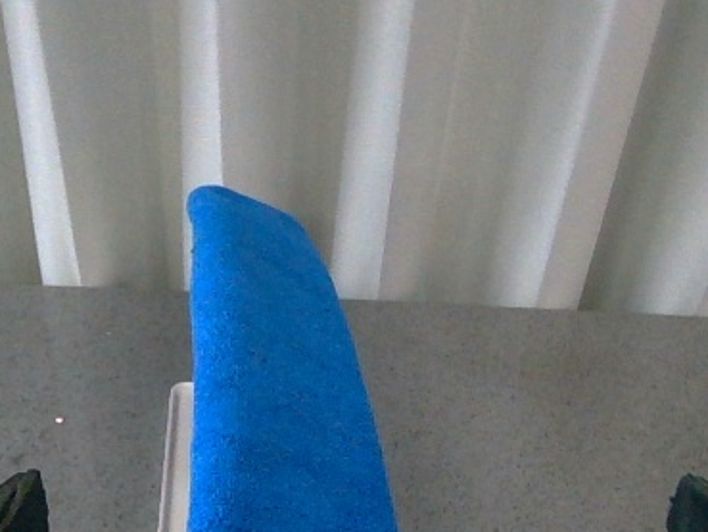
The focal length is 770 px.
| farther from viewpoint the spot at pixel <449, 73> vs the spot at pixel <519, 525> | the spot at pixel <449, 73> |
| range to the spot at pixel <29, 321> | 65.2 cm |
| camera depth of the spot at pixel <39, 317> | 66.0 cm |
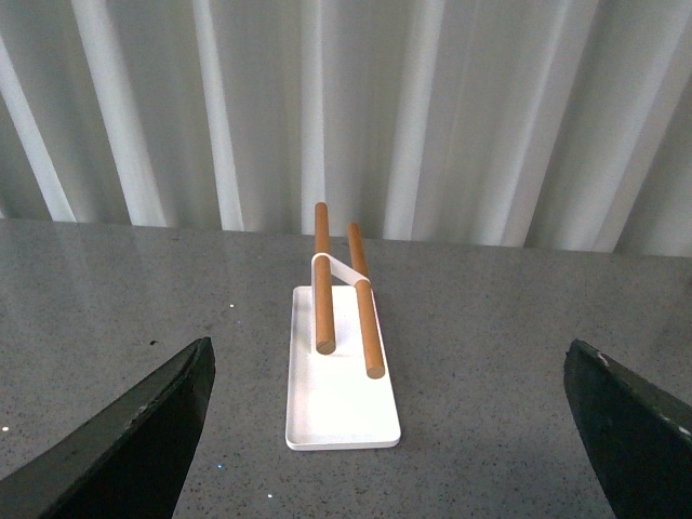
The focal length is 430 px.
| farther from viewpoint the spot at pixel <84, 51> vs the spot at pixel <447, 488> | the spot at pixel <84, 51> |
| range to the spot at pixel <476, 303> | 58.6 cm |
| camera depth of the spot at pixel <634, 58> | 57.1 cm |
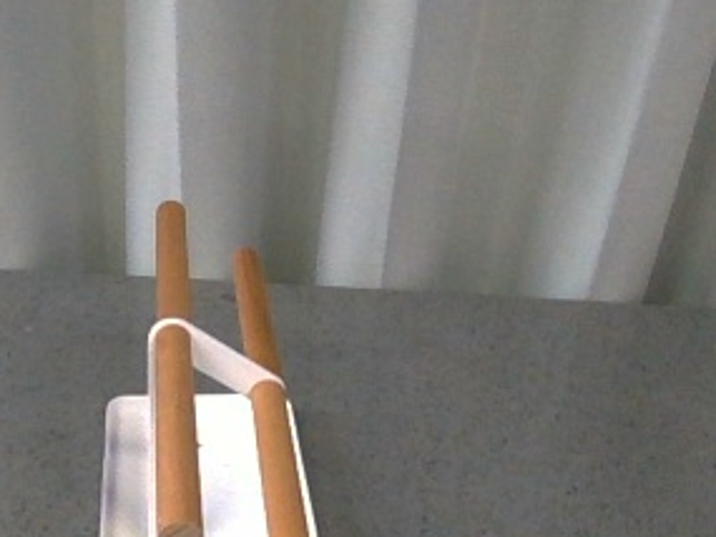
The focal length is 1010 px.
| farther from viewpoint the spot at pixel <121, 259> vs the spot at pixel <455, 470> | the spot at pixel <121, 259> |
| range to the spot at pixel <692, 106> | 69.4 cm |
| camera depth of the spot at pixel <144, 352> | 63.3 cm |
